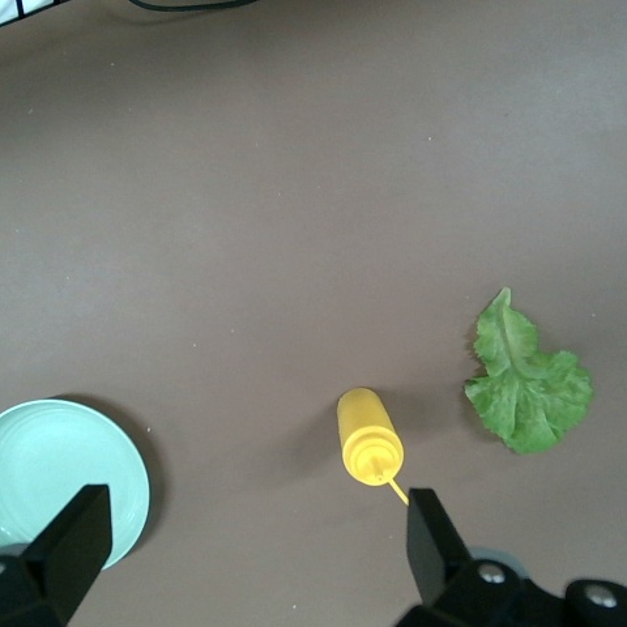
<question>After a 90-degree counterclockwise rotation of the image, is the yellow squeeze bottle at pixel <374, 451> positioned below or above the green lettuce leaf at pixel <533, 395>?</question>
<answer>below</answer>
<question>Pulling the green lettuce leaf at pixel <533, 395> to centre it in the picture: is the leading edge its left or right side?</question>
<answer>left</answer>
